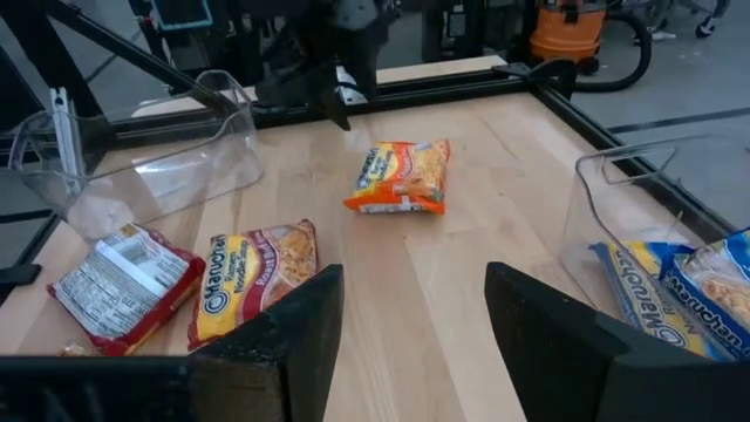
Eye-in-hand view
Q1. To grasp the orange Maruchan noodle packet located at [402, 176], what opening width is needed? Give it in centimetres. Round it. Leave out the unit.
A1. 10

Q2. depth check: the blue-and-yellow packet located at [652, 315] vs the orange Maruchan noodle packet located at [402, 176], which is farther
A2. orange Maruchan noodle packet

